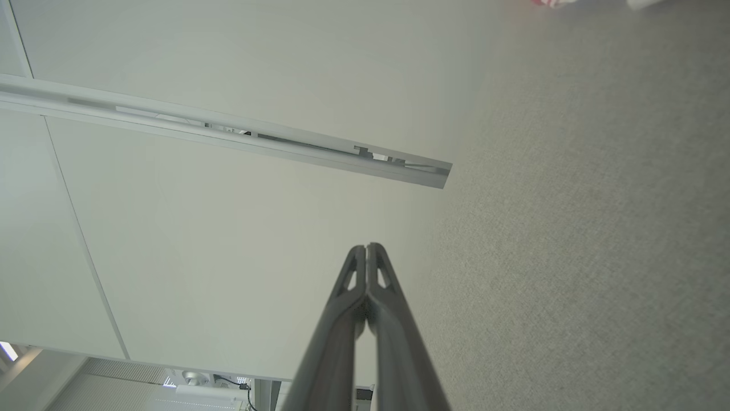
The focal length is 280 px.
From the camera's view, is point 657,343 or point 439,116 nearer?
point 657,343

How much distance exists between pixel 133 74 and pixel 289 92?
0.316 metres

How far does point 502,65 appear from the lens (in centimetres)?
29.5

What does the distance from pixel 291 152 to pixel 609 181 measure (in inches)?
22.41

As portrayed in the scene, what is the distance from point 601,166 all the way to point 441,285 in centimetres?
22.6

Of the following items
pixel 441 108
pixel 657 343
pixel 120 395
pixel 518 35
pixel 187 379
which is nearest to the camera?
pixel 657 343

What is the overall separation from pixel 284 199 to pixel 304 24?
379mm

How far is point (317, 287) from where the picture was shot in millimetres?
839

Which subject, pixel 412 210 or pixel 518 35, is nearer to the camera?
pixel 518 35

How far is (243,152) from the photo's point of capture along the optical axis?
62.1 centimetres

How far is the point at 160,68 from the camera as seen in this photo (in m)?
0.548

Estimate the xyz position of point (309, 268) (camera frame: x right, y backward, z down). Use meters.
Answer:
(-0.154, -0.803, 0.186)

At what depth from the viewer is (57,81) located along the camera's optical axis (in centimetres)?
53.4

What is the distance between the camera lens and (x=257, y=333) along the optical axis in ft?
3.032

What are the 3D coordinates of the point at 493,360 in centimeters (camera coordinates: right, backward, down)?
(9.9, -21.1, 12.0)

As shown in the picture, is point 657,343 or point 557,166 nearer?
point 657,343

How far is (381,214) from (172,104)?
53.2 centimetres

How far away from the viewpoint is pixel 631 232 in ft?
0.420

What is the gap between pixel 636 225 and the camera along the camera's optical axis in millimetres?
127

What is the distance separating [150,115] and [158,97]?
46 millimetres

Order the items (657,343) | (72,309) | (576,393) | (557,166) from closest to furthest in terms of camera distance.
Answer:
(657,343) → (576,393) → (557,166) → (72,309)

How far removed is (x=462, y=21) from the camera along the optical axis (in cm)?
54.4

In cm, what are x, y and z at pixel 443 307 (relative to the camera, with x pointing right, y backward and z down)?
(9.2, -31.8, 11.9)
